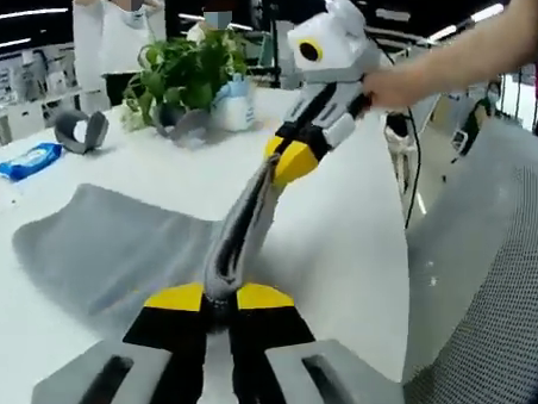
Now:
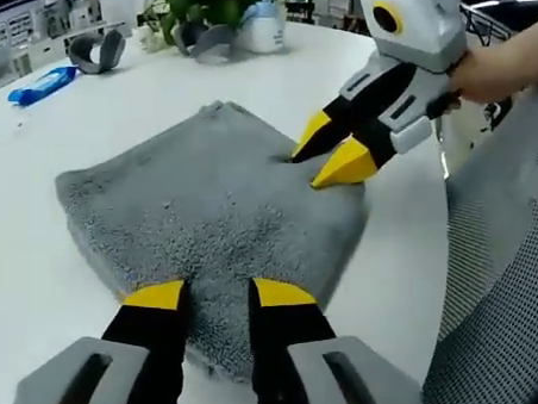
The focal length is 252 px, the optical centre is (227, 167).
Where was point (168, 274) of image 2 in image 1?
hidden
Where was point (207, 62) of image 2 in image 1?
[185, 145]
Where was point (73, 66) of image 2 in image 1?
[58, 143]
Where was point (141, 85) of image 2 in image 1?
[126, 169]
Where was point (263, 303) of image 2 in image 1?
on the gripper
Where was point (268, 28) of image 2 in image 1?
[240, 107]
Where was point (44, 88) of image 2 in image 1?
[33, 165]
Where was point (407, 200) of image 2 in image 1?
[372, 260]
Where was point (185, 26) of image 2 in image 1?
[162, 108]
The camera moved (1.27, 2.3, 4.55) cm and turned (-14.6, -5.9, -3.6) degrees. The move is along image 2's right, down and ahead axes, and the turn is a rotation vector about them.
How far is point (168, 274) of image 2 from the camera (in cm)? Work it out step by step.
Match in image 1: hidden, so can't triangulate
Estimated depth ~ 11.4 cm
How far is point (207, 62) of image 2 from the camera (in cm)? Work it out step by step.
Match in image 1: (185, 145)
Lens distortion: too large to triangulate
Estimated depth ~ 52.6 cm
